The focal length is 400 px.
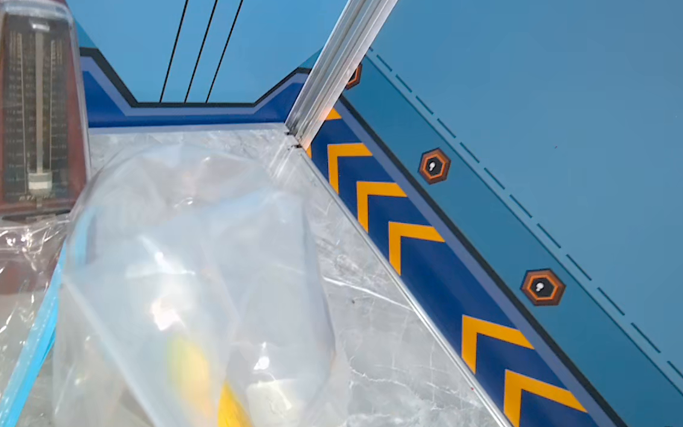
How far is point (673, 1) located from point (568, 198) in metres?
0.183

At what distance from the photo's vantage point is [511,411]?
58.2 centimetres

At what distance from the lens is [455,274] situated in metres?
0.608

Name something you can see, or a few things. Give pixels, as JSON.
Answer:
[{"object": "banana", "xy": [226, 402]}]

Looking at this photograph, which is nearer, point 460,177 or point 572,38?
point 572,38

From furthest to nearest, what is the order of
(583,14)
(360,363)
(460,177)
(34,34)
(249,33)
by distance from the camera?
1. (460,177)
2. (249,33)
3. (583,14)
4. (360,363)
5. (34,34)

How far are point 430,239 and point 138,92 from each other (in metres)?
0.440

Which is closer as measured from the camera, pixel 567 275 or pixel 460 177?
pixel 567 275

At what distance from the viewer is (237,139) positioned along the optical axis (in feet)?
1.901

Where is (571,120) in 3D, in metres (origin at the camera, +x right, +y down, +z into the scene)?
(0.242, -0.091, 0.508)

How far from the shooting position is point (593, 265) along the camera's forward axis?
50.9 centimetres

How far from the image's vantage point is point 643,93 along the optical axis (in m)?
0.472

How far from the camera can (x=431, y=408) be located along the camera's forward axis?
458 mm

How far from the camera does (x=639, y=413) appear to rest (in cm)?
49.7

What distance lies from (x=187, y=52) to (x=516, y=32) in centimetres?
38.7

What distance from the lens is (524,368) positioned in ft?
1.853

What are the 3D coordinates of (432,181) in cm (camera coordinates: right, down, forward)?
(12.0, -3.9, 61.1)

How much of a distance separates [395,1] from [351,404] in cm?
50.0
